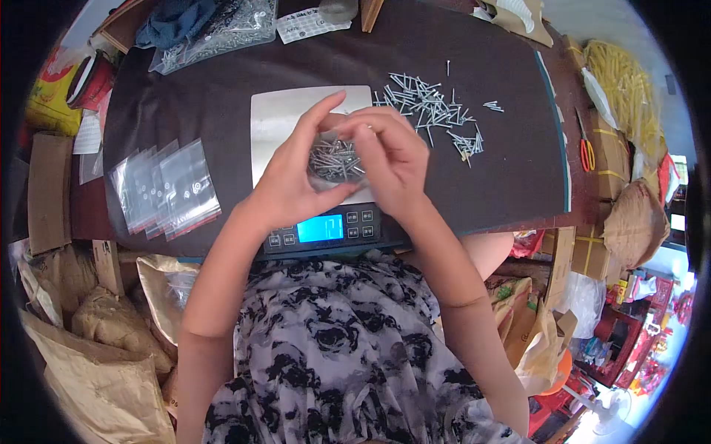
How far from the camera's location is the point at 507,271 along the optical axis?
2.052 feet

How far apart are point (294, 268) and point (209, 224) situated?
6.37 inches

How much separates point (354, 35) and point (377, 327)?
1.467 feet

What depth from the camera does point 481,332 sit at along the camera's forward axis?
241 millimetres

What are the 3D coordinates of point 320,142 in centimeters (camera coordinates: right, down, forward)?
(-3.9, -8.6, 23.9)

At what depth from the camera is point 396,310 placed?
29.2cm

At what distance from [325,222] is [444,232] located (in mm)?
151

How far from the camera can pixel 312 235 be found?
29.8 centimetres

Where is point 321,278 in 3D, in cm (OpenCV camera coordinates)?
(-5.8, 9.6, 37.1)

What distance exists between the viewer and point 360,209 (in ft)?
0.978

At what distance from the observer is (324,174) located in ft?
0.818

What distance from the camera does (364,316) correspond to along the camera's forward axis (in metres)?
0.305

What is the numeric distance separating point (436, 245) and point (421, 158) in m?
0.111

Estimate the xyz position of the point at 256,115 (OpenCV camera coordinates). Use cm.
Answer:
(-12.6, -13.3, 24.7)

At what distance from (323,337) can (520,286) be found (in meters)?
0.633

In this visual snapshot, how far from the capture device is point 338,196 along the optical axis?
224 mm

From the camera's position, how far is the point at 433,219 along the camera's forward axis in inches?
9.62
